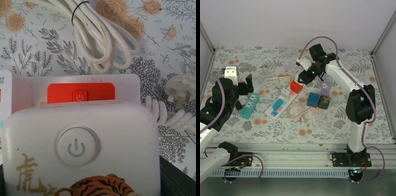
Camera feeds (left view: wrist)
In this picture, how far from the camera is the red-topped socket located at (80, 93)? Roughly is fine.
15 centimeters.
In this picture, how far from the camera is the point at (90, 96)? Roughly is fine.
15 centimeters.
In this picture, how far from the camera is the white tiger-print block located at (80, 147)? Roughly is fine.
6 centimeters.
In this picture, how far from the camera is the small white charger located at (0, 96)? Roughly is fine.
16 centimeters.
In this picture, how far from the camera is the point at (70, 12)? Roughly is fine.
22 centimeters.
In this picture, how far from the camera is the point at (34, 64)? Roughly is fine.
25 centimeters.
